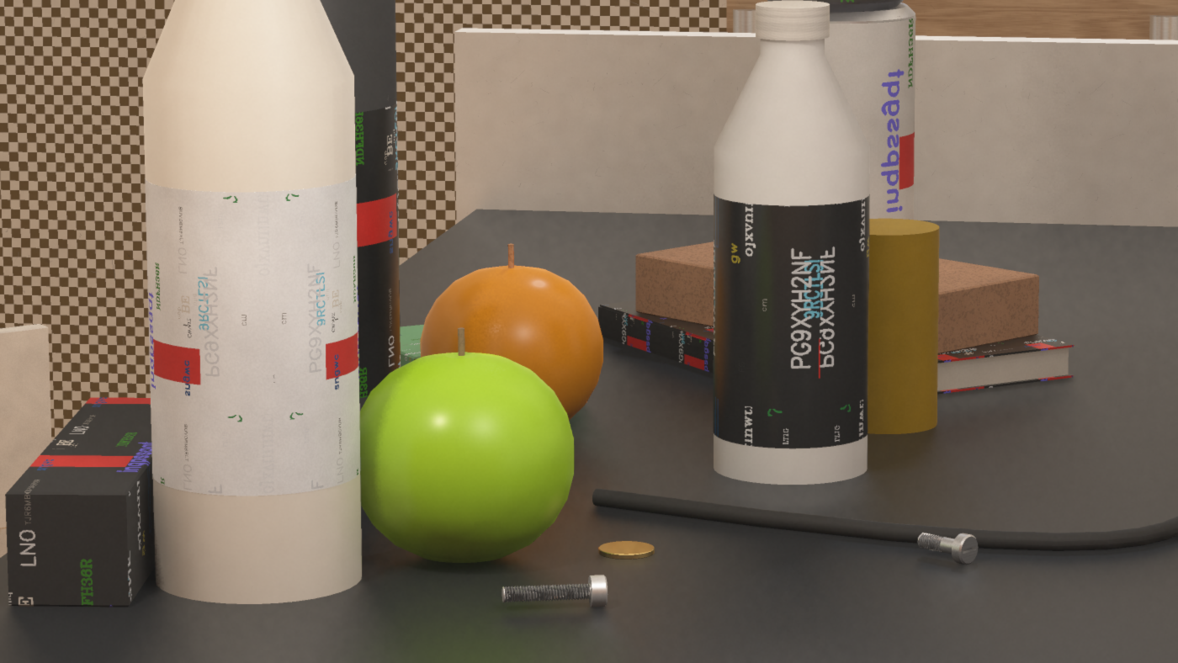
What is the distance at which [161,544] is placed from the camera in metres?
1.461

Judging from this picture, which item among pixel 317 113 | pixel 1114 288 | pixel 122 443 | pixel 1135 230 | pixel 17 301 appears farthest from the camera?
pixel 17 301

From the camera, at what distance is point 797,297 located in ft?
5.289

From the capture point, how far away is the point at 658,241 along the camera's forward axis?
7.262 feet

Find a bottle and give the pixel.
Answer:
(791,265)

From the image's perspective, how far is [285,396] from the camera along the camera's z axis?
56.36 inches

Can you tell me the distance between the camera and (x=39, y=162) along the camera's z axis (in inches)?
164.86

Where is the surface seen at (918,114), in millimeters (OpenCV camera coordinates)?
(187, -123, 2271)

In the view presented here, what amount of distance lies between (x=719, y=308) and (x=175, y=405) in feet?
0.925

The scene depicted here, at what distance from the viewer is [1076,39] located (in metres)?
2.260

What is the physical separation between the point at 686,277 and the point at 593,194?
43.0 centimetres

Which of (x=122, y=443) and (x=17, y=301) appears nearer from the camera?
(x=122, y=443)

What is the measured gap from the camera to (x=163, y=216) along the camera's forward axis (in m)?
1.431

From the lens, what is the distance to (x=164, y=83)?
1421mm

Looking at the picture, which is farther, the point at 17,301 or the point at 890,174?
the point at 17,301

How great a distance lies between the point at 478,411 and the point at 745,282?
19.1 cm

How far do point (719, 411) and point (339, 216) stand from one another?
261 mm

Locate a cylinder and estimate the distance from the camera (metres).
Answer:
[903,326], 1.712 metres

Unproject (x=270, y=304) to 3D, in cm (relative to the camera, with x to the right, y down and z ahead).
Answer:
(-11.3, -0.9, 142.4)
